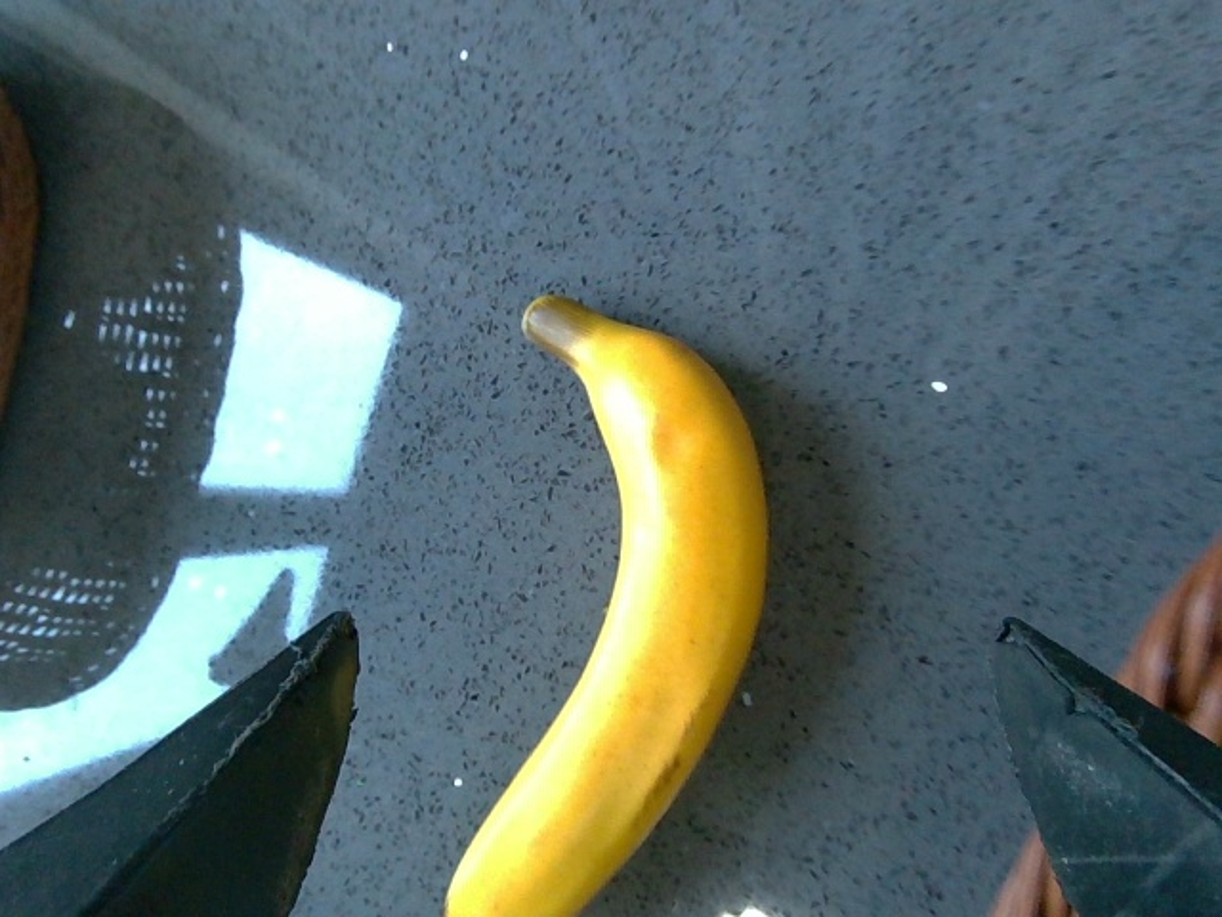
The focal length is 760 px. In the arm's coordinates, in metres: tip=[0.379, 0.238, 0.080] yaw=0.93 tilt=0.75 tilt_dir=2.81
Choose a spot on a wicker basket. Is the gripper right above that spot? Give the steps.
Wicker basket: at (1173, 667)
Where the gripper would land: (742, 625)
Error right in the picture ≈ 0.083 m
Error up in the picture ≈ -0.006 m
Picture right, in the arm's axes = (cos(yaw), sin(yaw)) = (cos(0.93), sin(0.93)) = (0.598, 0.802)
Picture up, in the arm's axes = (-sin(yaw), cos(yaw)) = (-0.802, 0.598)
Move = error right × picture right + error up × picture up = 0.083 × (0.598, 0.802) + (-0.006) × (-0.802, 0.598) = (0.054, 0.063) m
New position = tip + move = (0.379, 0.238) + (0.054, 0.063) = (0.433, 0.301) m
Distance to move = √(0.054² + 0.063²) = 0.083 m
Lined up (within 0.02 m)? 0.083 ≥ 0.02, so no
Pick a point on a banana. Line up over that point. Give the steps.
Banana: at (604, 774)
Where the gripper would land: (742, 625)
Error right in the picture ≈ -0.036 m
Error up in the picture ≈ -0.038 m
Picture right, in the arm's axes = (cos(yaw), sin(yaw)) = (cos(0.93), sin(0.93)) = (0.598, 0.802)
Picture up, in the arm's axes = (-sin(yaw), cos(yaw)) = (-0.802, 0.598)
Move = error right × picture right + error up × picture up = -0.036 × (0.598, 0.802) + (-0.038) × (-0.802, 0.598) = (0.009, -0.052) m
New position = tip + move = (0.379, 0.238) + (0.009, -0.052) = (0.388, 0.186) m
Distance to move = √(0.009² + (-0.052)²) = 0.053 m
Lined up to begin with (within 0.02 m)? 0.053 ≥ 0.02, so no
